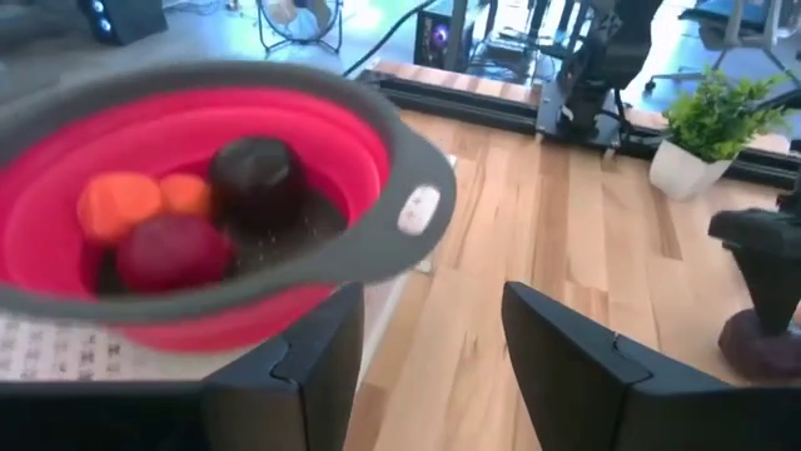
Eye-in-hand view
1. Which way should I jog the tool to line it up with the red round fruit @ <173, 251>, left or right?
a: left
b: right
a
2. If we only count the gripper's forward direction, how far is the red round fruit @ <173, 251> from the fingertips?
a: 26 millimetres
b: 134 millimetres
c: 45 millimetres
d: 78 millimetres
d
